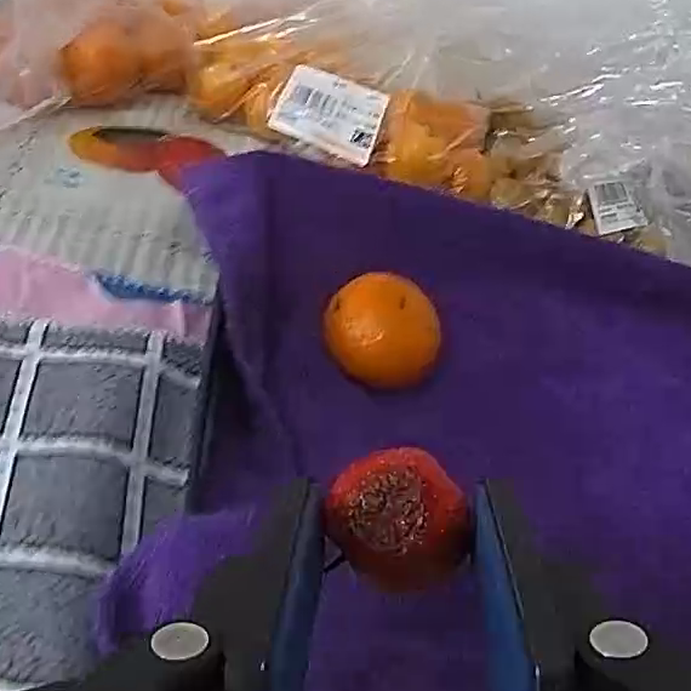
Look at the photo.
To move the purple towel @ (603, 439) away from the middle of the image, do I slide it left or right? Right.
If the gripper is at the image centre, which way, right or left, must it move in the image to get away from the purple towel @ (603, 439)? Left.
